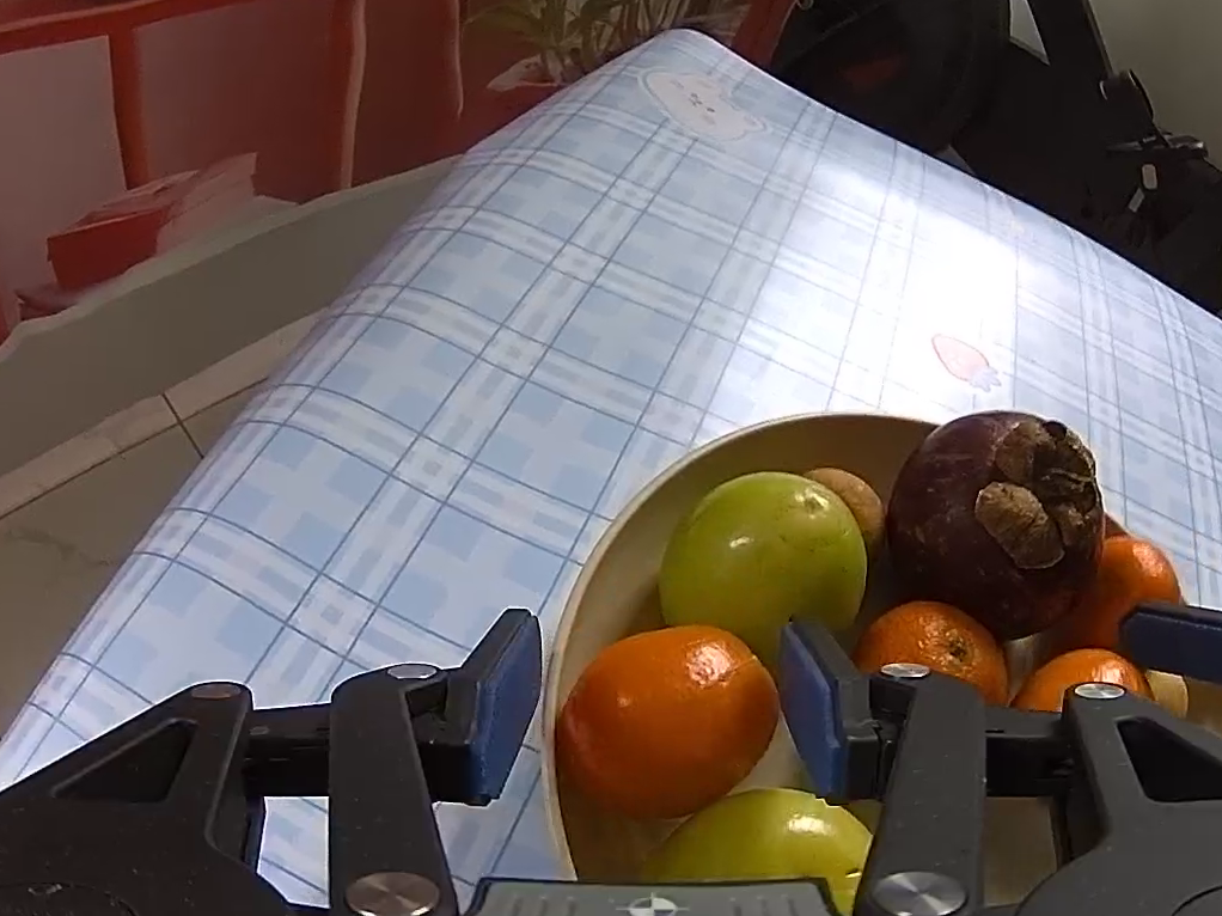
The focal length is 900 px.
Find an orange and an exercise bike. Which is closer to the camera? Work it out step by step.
Orange: at (670, 719), depth ≈ 15.1 cm
Exercise bike: at (902, 38), depth ≈ 104.4 cm
Compare the depths: 15.1 < 104.4
Answer: orange
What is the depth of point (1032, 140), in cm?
102.0
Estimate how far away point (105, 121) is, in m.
0.510
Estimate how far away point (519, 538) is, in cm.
22.3
